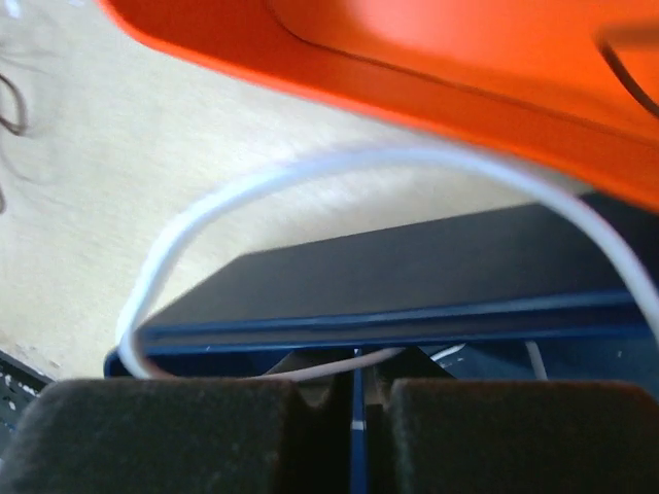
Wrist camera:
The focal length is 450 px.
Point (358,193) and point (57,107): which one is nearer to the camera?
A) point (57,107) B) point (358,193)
B)
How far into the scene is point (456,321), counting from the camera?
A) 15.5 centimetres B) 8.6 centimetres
B)
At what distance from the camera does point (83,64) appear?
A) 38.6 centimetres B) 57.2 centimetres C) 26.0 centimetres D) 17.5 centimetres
D)
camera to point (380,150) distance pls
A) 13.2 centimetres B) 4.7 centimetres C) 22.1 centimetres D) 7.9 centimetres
A)
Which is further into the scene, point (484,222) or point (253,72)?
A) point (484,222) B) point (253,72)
A)
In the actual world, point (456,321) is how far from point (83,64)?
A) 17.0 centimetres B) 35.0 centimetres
A)
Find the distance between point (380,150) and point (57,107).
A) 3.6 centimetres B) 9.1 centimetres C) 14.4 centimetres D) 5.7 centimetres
C)
